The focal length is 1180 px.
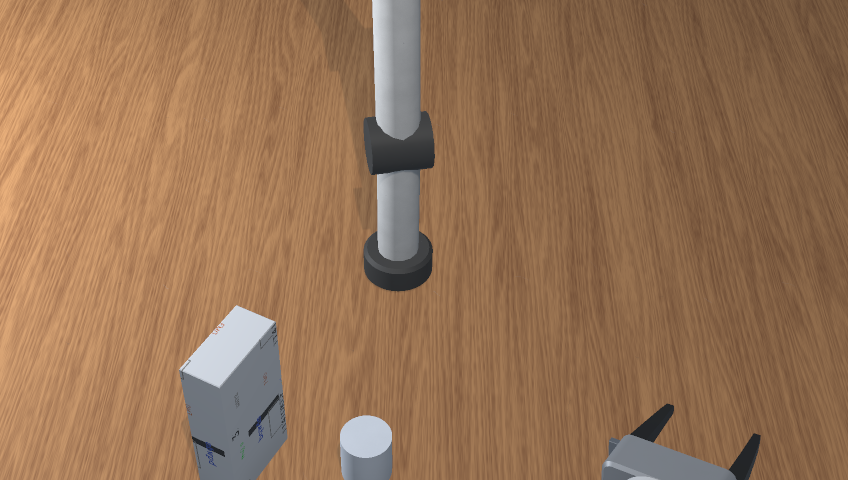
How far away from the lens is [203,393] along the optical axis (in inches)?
39.99

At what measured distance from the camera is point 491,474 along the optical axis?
1144 millimetres

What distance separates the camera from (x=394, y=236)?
1279mm

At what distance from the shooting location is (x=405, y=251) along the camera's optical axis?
4.255 ft

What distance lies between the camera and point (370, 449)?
109.9 cm

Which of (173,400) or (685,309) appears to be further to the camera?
(685,309)

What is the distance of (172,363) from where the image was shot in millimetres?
1238

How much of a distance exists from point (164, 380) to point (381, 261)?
265 millimetres

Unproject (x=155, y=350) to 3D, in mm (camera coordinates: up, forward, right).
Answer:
(-117, 1250, -284)

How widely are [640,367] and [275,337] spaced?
40.8 cm

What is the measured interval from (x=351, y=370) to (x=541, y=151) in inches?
16.89

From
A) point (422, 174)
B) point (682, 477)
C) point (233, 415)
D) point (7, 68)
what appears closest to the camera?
point (682, 477)

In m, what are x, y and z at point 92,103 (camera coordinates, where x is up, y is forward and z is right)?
(0.180, 1.558, -0.437)

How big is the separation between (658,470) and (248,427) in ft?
1.228

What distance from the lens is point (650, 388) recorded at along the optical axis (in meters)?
1.225

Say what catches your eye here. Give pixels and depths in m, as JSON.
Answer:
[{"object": "box", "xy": [235, 398], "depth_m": 1.031}]

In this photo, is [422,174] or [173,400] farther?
[422,174]

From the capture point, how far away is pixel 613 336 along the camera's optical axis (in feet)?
4.188
